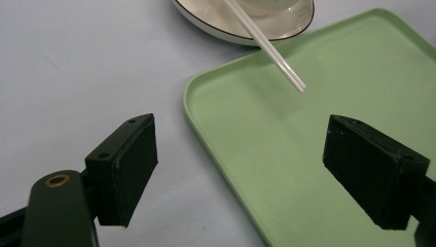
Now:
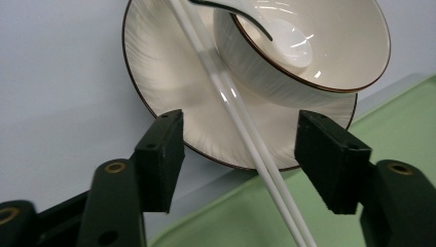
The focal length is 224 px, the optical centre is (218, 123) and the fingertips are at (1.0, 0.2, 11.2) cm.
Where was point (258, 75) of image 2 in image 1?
out of view
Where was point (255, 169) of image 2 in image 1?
[252, 36]
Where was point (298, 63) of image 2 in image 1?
out of view
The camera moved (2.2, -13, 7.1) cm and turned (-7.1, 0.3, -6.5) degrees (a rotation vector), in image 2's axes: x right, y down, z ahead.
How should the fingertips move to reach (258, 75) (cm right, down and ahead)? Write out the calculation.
In image 1: out of view, so can't triangulate
Depth by eye ~ 12.1 cm
Right of the camera = (x - centre x) * depth / focal length = (258 - 218) * 12.1 / 224 = 2.2 cm
Down from the camera = (y - centre y) * depth / focal length = (75 - 123) * 12.1 / 224 = -2.6 cm
Offset = (right, down, depth) - fingertips = (2.2, -2.6, 12.1) - (1.0, 0.2, 11.2) = (1.2, -2.8, 0.9) cm
Between the fingers? no
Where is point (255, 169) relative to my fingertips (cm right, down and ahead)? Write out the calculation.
In image 1: (252, 36)
Lens distortion: small
Corrected for the turn = (252, 36) rotated by (7.1, -0.3, 6.5) degrees = (265, 7)
Shift in y = 7 - 169 = -162 px
Pixels from centre = 7 - 123 = -116 px
Depth = (focal length * move down - pixels from centre * move ahead) / shift = (224 * (-13) - (-116) * 7.1) / (-162) = (-2912 - (-823.6)) / (-162) = -2088.4 / (-162) = 12.9 cm
Right of the camera = (x - centre x) * depth / focal length = (255 - 218) * 12.9 / 224 = 2.1 cm
Down from the camera = (y - centre y) * depth / focal length = (169 - 123) * 12.9 / 224 = 2.6 cm
Offset = (right, down, depth) - fingertips = (2.1, 2.6, 12.9) - (1.0, 0.2, 11.2) = (1.1, 2.4, 1.7) cm
Between the fingers? no
